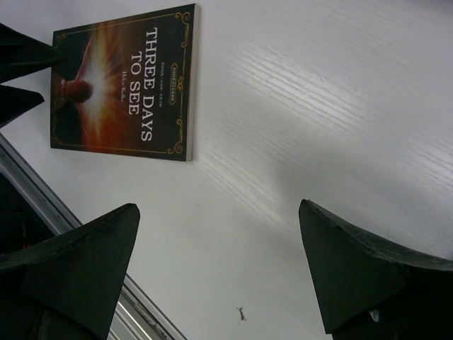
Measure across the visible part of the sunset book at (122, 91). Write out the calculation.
Real span ≈ 14.2 cm
Edge pixels: (120, 154), (126, 17)
Apparent span = √((126 − 120)² + (154 − 17)²) = 137 px
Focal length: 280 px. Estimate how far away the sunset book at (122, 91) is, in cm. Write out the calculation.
Depth = focal length × real span / apparent span = 280 × 14.2 / 137 = 29.0 cm
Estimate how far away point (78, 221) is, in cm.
35.1
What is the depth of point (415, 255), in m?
0.077
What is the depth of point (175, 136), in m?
0.266
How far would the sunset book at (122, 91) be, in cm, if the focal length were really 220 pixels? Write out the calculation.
Depth = focal length × real span / apparent span = 220 × 14.2 / 137 = 22.8 cm
